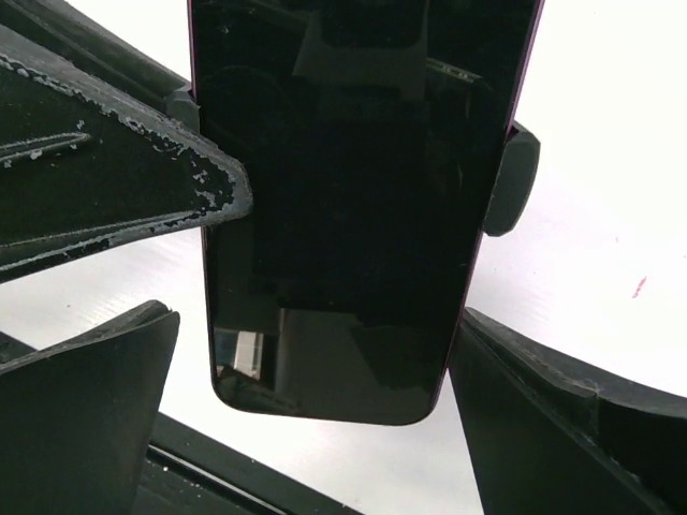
The surface at (262, 223) from the surface at (418, 443), distance (millimeters)? Return JSON. -> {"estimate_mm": 246}
Depth of the surface at (117, 418) from the viewer (millimeters)? Return JSON. -> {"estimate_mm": 104}
Compute the depth of the surface at (262, 223) in camera coordinates. Give it in millimeters. Return JSON. -> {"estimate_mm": 111}
what depth is the surface at (418, 438) at
Give it in millimeters. Return JSON. -> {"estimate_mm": 309}
Compared with the surface at (39, 141), is the surface at (418, 443) closer to the camera? Return JSON. -> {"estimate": false}
How far is the surface at (117, 418) to the surface at (418, 438) (millimeters)? Return JSON. -> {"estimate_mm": 243}
